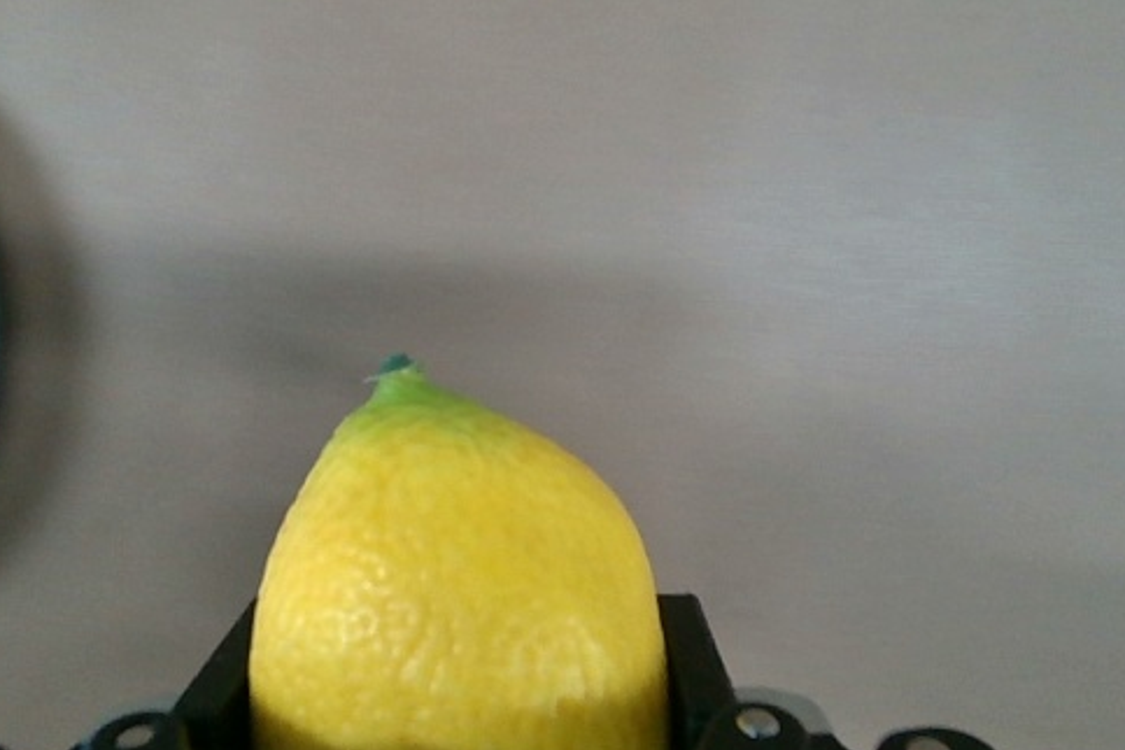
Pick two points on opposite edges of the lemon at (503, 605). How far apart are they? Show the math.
Actual span ≈ 5.7 cm
Edge pixels: (257, 605), (655, 605)
Span in the image = 655 - 257 = 398 px
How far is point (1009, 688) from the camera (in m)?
0.246
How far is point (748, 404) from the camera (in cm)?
25.2
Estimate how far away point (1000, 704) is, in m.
0.246
